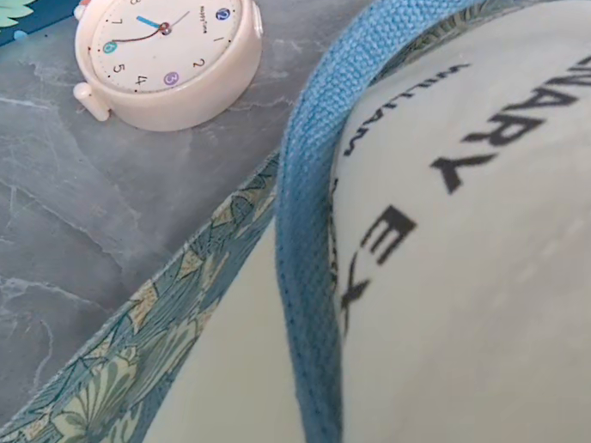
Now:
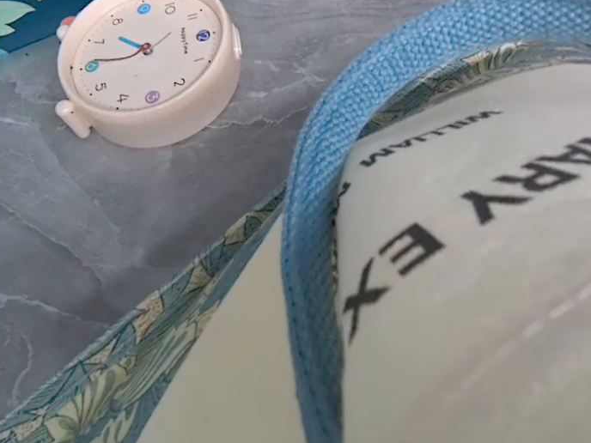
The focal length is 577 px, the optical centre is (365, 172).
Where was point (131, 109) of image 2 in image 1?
[150, 91]
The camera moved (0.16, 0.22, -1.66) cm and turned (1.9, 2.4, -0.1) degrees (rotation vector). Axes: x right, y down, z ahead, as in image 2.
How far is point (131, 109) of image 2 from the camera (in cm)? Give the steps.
In image 1: (150, 91)
Lens distortion: small
With the camera's turn undone = (150, 91) rotated by (-1.9, -2.4, 0.1) degrees = (123, 109)
Shift in x = 123 - 131 = -8 px, too small to triangulate
Depth ≈ 39.3 cm
